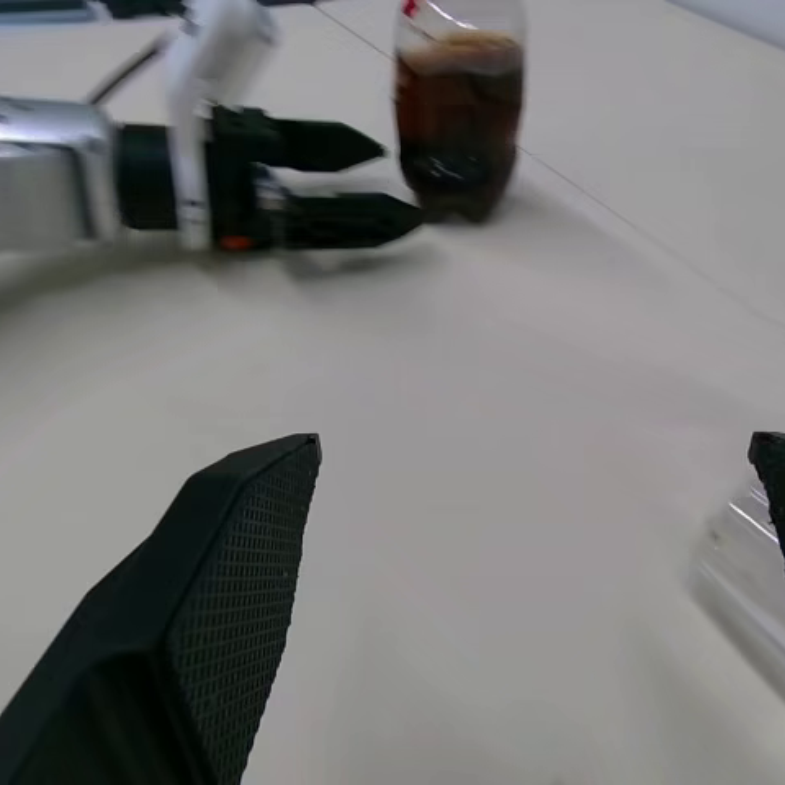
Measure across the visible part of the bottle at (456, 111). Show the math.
Real size ≈ 6.3 cm
Edge pixels: (396, 111), (520, 111)
Size in pixels = 520 - 396 = 124 px
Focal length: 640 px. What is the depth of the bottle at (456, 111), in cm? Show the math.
Distance = focal length * real size / size in pixels = 640 * 6.3 / 124 = 32.5 cm
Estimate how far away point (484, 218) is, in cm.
36.4
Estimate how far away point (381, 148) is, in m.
0.381
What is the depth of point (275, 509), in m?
0.083
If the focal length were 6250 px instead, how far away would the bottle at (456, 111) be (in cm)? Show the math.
Distance = focal length * real size / size in pixels = 6250 * 6.3 / 124 = 317.5 cm
